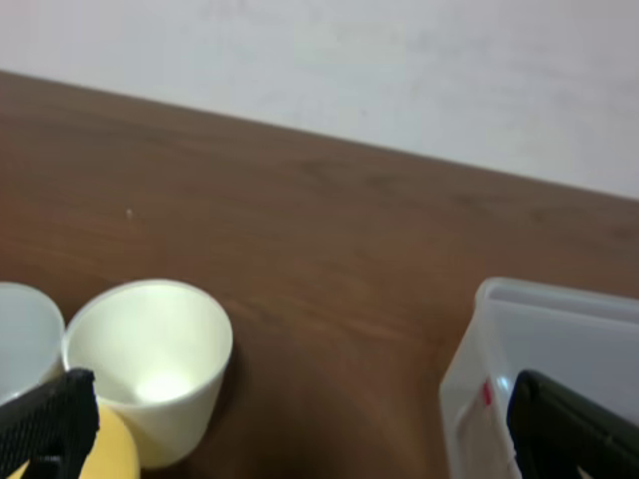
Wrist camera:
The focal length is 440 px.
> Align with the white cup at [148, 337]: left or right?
left
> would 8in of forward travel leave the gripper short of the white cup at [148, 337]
no
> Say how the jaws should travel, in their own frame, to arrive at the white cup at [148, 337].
left 3.4in, down 3.6in and forward 5.3in
